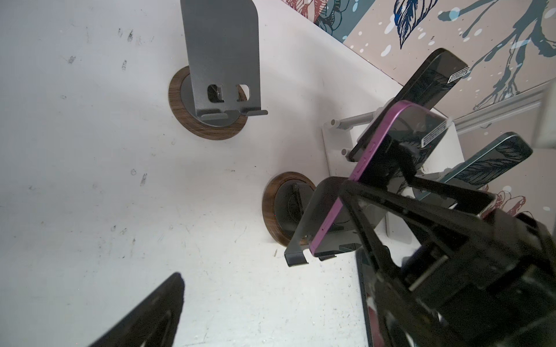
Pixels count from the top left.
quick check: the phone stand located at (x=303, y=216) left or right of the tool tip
Easy: right.
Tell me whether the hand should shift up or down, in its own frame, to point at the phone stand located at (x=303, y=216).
It's down in the gripper's frame.
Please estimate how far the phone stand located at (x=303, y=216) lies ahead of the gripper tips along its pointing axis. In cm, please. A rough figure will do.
It's 9 cm.
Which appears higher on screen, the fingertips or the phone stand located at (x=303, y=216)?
In the photo, the phone stand located at (x=303, y=216) appears higher than the fingertips.
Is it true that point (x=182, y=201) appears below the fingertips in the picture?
No.
